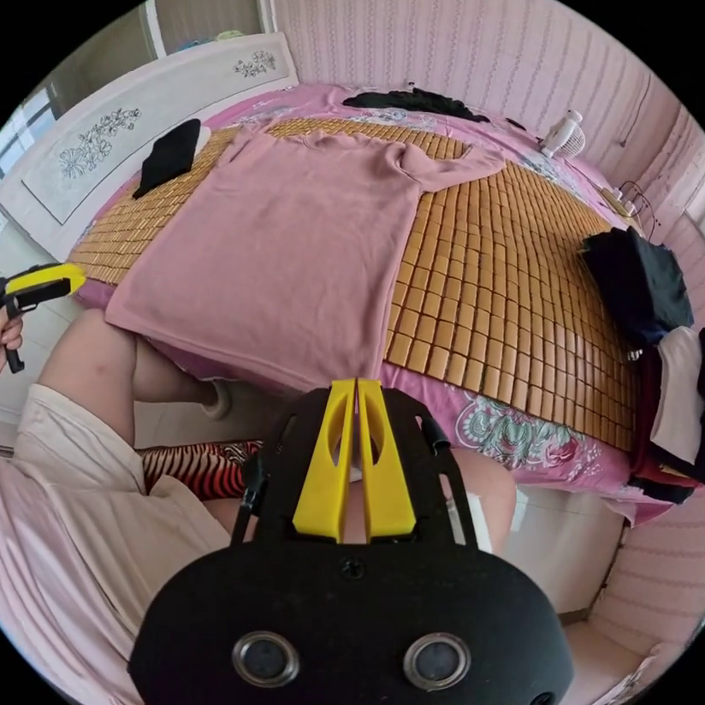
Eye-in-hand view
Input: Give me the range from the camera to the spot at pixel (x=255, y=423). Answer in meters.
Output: 0.920 meters
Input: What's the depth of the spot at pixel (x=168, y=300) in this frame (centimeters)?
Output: 37.5 centimeters
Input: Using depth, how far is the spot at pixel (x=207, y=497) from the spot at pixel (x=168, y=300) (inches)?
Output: 14.0 inches
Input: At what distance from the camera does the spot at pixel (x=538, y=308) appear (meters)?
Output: 0.363 meters
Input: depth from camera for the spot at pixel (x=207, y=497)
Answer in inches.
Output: 10.6 inches
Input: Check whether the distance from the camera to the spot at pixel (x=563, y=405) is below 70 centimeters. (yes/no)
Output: yes
